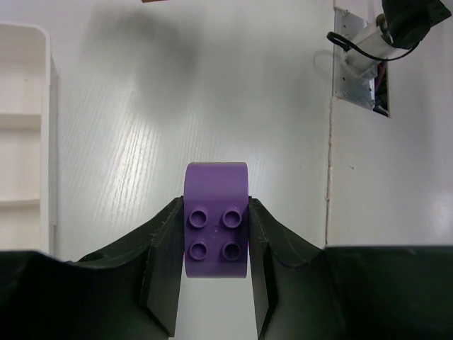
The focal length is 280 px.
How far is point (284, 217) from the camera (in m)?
0.391
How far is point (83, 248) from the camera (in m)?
0.299
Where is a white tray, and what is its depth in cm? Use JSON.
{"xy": [27, 74], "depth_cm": 32.0}
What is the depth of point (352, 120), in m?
0.476
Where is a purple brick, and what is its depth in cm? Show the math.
Pixel: (216, 187)
Edges: (216, 163), (216, 277)
Apparent span = 277 - 163 = 114 px
Physical span: about 5.8 cm
Distance = focal length * physical span / apparent span = 280 * 5.8 / 114 = 14.2 cm
